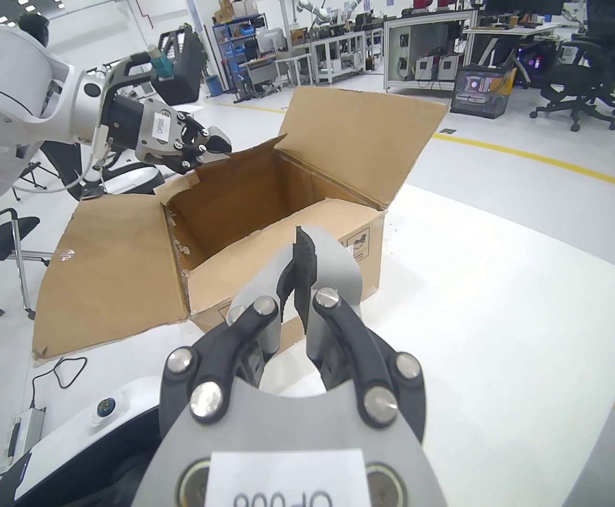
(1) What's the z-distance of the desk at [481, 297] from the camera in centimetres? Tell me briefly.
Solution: Looks like 33 centimeters.
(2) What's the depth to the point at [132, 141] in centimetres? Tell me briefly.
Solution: That's 26 centimeters.
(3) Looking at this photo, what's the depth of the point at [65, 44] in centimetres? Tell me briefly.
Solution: It's roughly 450 centimeters from the lens.
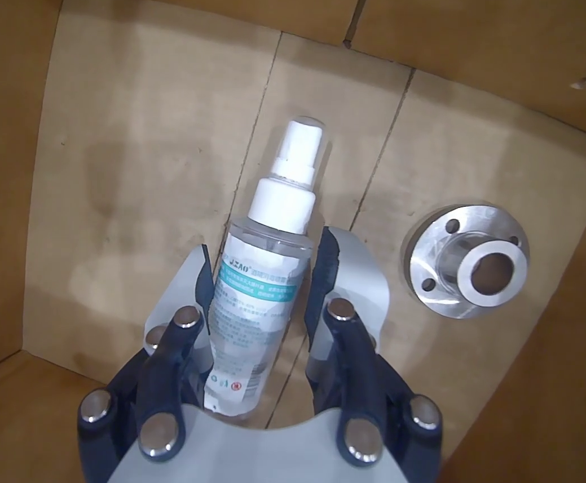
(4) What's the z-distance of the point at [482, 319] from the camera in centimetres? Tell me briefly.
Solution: Looks like 15 centimeters.
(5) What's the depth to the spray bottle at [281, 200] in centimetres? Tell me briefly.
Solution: That's 11 centimeters.
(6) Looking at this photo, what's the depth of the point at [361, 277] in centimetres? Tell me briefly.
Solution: It's roughly 10 centimeters from the lens.
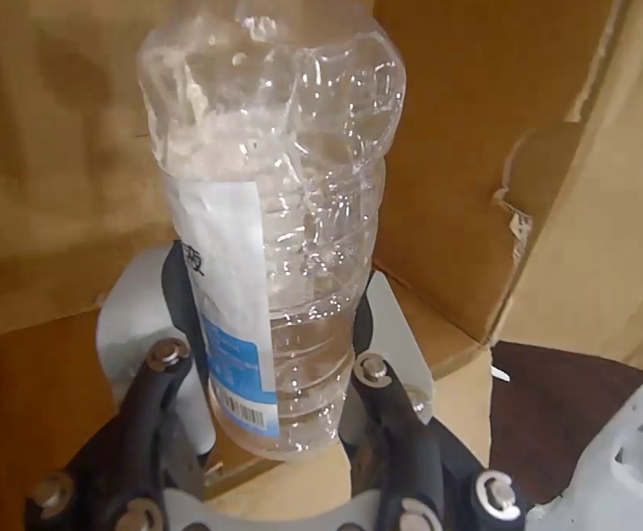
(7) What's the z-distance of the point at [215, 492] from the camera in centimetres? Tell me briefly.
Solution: Looks like 15 centimeters.
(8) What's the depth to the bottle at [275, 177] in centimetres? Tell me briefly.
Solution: That's 8 centimeters.
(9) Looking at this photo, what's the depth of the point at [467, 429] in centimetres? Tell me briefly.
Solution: It's roughly 25 centimeters from the lens.
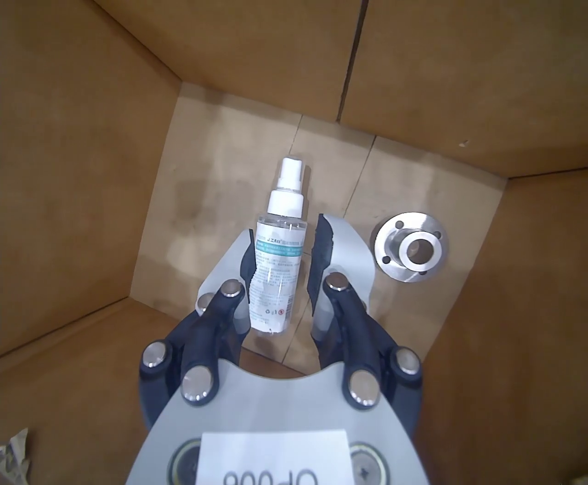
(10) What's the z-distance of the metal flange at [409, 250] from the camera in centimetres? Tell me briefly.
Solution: Looks like 17 centimeters.
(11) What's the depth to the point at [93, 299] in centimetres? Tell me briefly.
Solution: That's 19 centimeters.
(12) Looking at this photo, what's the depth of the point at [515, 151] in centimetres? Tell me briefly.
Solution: It's roughly 12 centimeters from the lens.
